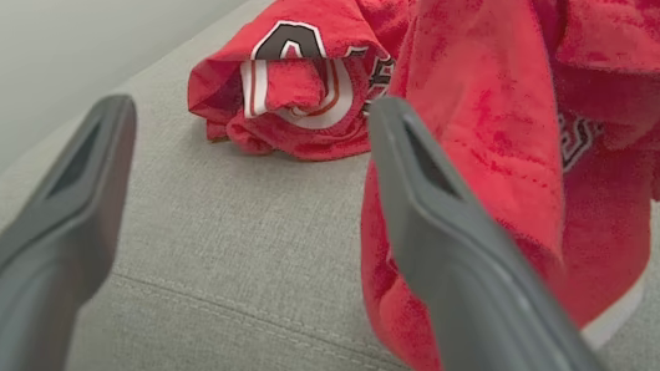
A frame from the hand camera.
Looking at pixel (x=507, y=29) and pixel (x=186, y=349), the one further back is pixel (x=186, y=349).
From the look of it, pixel (x=514, y=101) is 0.143 m from the camera.
Pixel (x=86, y=142) lies at a distance from pixel (x=514, y=101) of about 0.097 m.
In terms of distance to the camera, between pixel (x=331, y=188) and pixel (x=24, y=239) the larger belongs to pixel (x=331, y=188).
The image puts pixel (x=86, y=142) at a depth of 0.087 m.
